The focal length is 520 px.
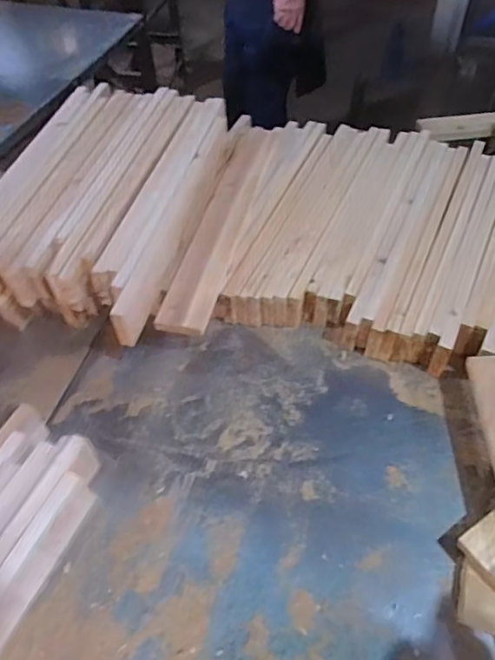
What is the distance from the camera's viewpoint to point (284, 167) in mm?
983

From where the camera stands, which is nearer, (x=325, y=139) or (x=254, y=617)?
(x=254, y=617)

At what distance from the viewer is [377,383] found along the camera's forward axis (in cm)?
76.3

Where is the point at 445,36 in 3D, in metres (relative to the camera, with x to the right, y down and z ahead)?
(0.747, -1.107, 1.965)

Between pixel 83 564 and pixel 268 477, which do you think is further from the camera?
pixel 268 477

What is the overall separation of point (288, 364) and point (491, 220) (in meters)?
0.442

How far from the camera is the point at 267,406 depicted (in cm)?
74.3

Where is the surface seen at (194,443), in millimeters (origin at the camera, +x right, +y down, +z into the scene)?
(-72, 154, 710)

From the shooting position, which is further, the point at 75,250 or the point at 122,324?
the point at 75,250

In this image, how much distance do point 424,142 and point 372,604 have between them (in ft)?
2.790

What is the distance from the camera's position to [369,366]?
78.3cm

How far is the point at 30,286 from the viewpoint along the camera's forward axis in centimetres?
78.0

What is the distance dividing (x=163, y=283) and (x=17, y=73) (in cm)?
132.8

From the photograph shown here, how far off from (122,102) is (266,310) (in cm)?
55.0

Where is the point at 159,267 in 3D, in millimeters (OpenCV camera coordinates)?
(-130, -93, 771)

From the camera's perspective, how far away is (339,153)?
101.7 centimetres

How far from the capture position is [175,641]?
55.9 centimetres

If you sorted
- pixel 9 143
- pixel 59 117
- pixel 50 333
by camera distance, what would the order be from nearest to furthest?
1. pixel 50 333
2. pixel 59 117
3. pixel 9 143

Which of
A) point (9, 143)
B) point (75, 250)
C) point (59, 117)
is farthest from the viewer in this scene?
point (9, 143)

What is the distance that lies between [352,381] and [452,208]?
381mm

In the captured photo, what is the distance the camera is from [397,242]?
0.857 meters

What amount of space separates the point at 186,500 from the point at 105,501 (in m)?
0.101

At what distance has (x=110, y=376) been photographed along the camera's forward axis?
30.86 inches
